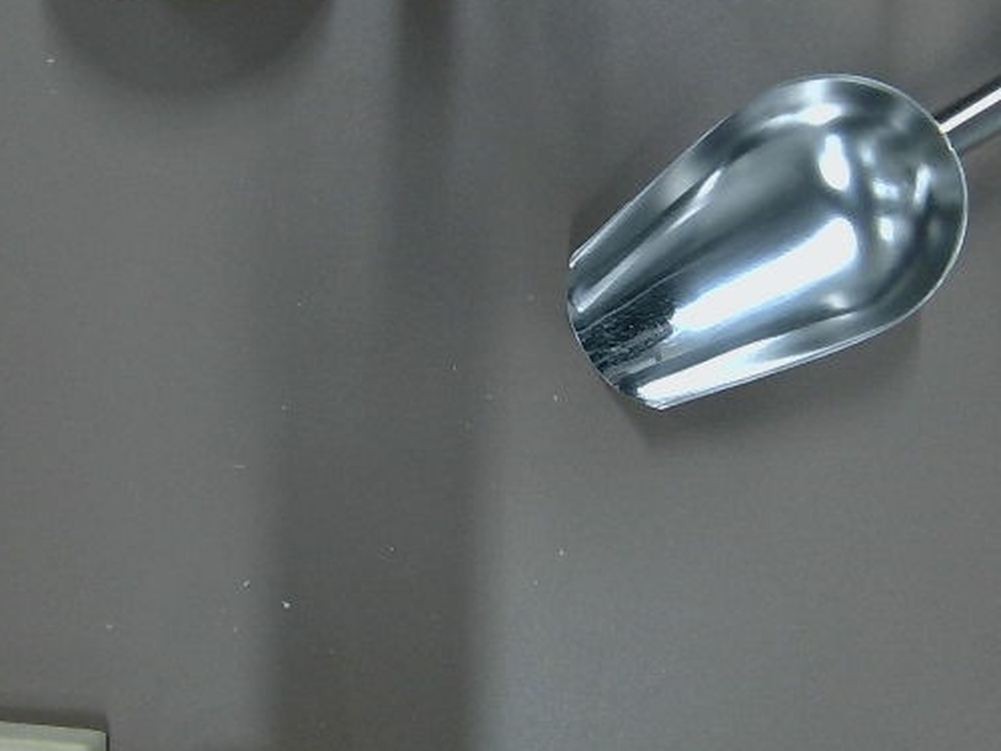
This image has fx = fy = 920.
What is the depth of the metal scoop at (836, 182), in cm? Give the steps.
True span ≈ 9.7 cm
Edge pixels: (794, 82), (897, 325)
Span in pixels = sqrt((897 - 794)^2 + (325 - 82)^2) = 264 px
Depth = focal length * true span / span in pixels = 920 * 9.7 / 264 = 33.8 cm
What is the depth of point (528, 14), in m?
0.39
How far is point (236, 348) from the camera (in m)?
0.40
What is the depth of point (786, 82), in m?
0.38
